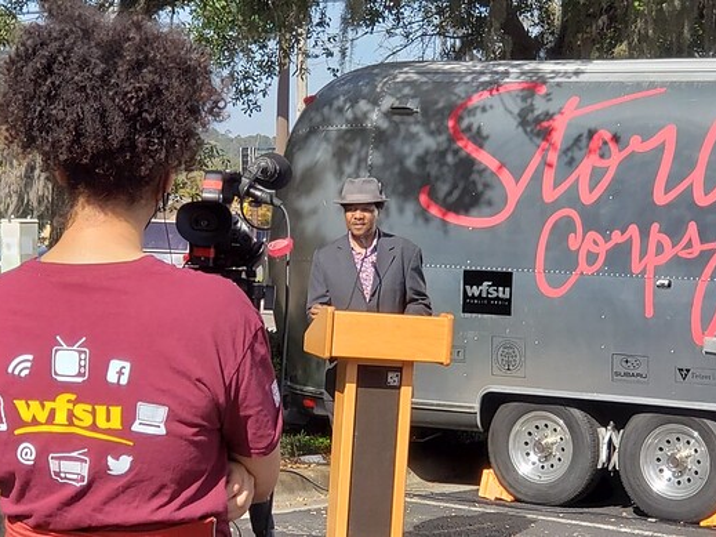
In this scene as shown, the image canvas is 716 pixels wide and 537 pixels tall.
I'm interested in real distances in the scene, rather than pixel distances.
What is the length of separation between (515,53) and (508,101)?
4.71 metres

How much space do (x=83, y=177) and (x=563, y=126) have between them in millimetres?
6668

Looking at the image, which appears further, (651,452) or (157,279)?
(651,452)

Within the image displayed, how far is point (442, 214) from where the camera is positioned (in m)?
9.20

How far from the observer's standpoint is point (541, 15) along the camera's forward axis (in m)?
14.9

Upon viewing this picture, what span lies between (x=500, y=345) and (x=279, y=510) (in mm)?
1814

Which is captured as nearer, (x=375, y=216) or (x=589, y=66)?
(x=375, y=216)

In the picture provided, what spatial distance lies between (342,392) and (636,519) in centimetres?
378

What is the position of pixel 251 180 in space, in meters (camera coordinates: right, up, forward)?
(-0.51, 0.42, 6.41)

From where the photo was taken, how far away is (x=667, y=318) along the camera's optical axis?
8435 mm

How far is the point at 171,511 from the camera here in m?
2.36

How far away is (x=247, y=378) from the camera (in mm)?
2371

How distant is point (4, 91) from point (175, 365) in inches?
26.6

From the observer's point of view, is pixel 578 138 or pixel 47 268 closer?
pixel 47 268

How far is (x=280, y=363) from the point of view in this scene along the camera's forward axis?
1030cm

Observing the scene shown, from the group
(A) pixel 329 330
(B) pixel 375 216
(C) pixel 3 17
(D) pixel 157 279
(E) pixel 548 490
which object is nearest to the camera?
(D) pixel 157 279

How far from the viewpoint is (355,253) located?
7.44 m

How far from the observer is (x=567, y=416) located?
8802 mm

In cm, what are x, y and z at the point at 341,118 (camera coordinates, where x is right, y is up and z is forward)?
(-12, 110, 975)

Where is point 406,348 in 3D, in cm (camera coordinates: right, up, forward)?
(20, -32, 539)

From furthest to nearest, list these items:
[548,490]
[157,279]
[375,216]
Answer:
[548,490]
[375,216]
[157,279]

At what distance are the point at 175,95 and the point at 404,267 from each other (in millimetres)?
4813

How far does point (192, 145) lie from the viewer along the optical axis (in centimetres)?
259
